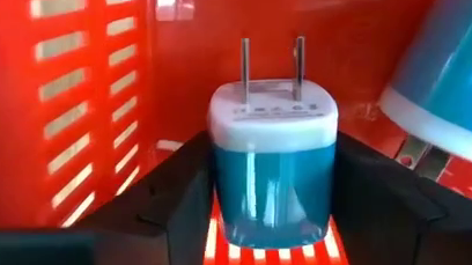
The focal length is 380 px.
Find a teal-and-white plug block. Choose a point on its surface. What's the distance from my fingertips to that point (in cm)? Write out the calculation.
Where the fingertips would meet: pixel (276, 150), depth ≈ 10.9 cm
Teal-and-white plug block: pixel (273, 176), depth ≈ 9.0 cm
Ahead = object depth - fingertip depth = 9.0 - 10.9 = -1.9 cm
Right of the fingertips ≈ -0.3 cm
Down from the fingertips ≈ 0.3 cm
Straight-line distance = √(ahead² + right² + down²) = √((-1.9)² + (-0.3)² + 0.3²) = 1.9 cm
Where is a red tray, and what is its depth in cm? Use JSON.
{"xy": [45, 54], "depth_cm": 6.7}
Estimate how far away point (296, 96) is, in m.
0.097
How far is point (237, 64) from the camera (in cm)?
10.9
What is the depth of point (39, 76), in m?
0.066
